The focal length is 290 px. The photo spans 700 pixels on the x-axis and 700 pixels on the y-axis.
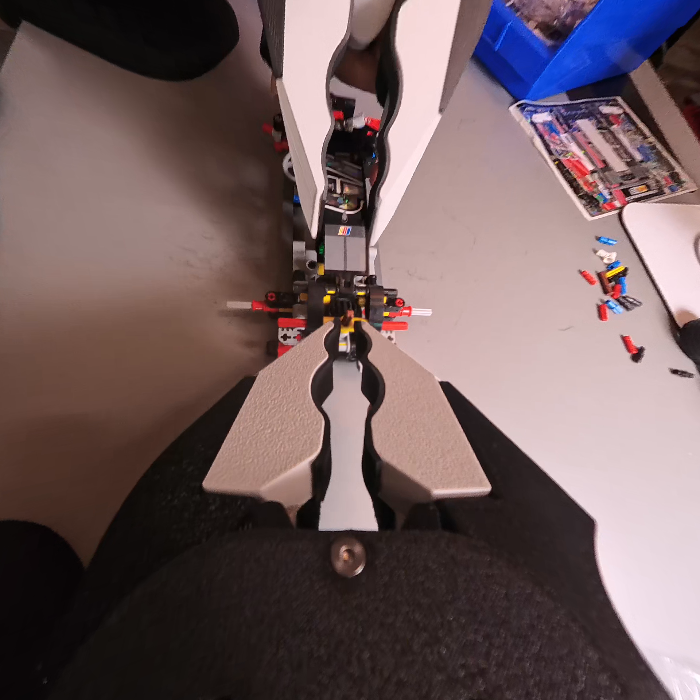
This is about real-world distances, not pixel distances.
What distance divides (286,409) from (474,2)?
6.89 inches

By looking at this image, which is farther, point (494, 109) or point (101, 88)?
point (494, 109)

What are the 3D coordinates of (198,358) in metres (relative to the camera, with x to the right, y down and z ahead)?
(-0.094, 0.005, 0.183)

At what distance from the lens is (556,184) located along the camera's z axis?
30.8 centimetres

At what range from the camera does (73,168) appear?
20.7cm

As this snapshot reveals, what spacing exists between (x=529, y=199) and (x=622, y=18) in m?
0.200

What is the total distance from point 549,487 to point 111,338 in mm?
221

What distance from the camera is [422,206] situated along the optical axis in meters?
0.261

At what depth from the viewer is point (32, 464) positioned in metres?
0.150

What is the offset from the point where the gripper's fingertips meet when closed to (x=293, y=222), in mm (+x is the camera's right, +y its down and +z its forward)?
(-41, -79, 62)

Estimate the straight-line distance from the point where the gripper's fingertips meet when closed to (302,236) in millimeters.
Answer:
91

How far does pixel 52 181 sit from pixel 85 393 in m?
0.155

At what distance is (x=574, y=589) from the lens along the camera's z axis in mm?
49

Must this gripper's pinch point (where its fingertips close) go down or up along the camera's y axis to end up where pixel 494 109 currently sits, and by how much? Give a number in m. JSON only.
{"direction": "up", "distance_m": 0.256}

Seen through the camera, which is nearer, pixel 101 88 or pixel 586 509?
pixel 586 509

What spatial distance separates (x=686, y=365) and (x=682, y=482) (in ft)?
0.348

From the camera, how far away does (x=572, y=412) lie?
8.75 inches

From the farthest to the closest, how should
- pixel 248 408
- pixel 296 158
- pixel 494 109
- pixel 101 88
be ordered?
pixel 494 109, pixel 101 88, pixel 296 158, pixel 248 408

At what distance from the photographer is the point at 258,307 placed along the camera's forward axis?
0.179 m

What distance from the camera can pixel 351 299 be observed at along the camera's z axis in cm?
15.4

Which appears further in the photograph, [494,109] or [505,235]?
[494,109]

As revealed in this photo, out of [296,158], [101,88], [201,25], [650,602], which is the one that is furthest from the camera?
[201,25]

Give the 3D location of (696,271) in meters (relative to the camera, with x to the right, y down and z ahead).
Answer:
(0.353, -0.080, 0.299)

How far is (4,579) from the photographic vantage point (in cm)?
12.3

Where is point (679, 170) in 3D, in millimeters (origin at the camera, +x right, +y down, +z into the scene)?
(408, -222, 363)

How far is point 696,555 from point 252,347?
337mm

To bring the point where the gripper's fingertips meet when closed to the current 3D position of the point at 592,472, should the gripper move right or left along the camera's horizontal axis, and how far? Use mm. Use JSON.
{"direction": "right", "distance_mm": 172}
